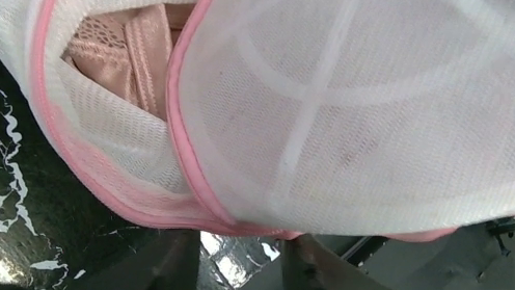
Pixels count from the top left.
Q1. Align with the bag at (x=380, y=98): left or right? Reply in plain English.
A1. To grasp the bag at (x=380, y=98), the jaws have to slide right.

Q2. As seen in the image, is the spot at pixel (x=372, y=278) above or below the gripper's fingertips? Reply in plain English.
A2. In the image, the spot at pixel (x=372, y=278) is below the gripper's fingertips.

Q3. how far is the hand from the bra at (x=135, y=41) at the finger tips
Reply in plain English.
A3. The distance from the fingertips to the bra at (x=135, y=41) is 8.3 centimeters.

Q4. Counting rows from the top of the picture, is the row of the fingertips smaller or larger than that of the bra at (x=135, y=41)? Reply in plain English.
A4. The row number is larger for the fingertips.

